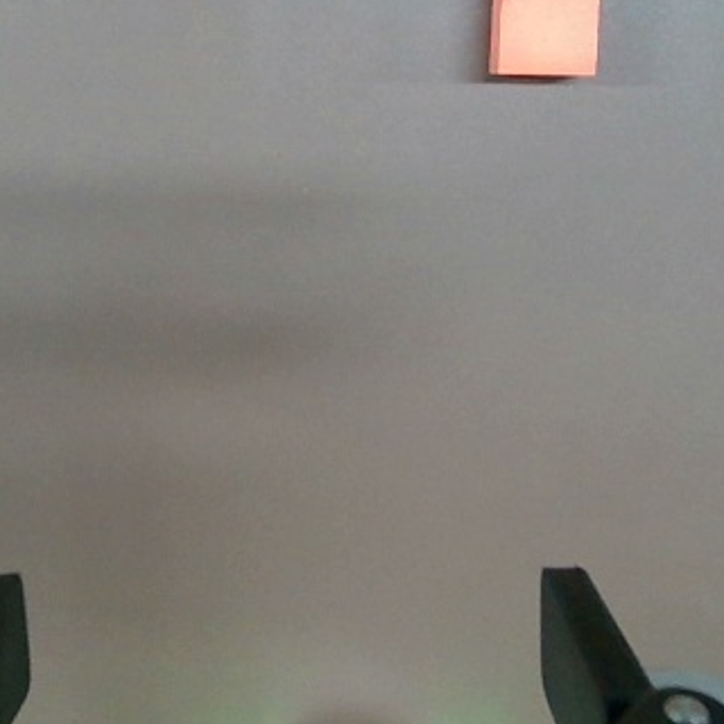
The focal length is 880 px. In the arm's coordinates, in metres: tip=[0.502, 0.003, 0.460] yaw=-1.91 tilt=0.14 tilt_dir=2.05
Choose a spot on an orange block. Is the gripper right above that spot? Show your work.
Orange block: pixel (546, 10)
Where the gripper would land: (382, 206)
Error right in the image ≈ 0.102 m
Error up in the image ≈ 0.129 m
Image right, in the arm's axes = (cos(yaw), sin(yaw)) = (cos(-1.91), sin(-1.91)) = (-0.333, -0.943)
Image up, in the arm's axes = (-sin(yaw), cos(yaw)) = (0.943, -0.333)
Move = error right · image right + error up · image up = 0.102 · (-0.333, -0.943) + 0.129 · (0.943, -0.333) = (0.088, -0.139) m
Goal = tip + move = (0.502, 0.003) + (0.088, -0.139) = (0.590, -0.136) m
Distance to move = √(0.088² + (-0.139)²) = 0.165 m
Lined up (within 0.02 m)? 0.165 ≥ 0.02, so no
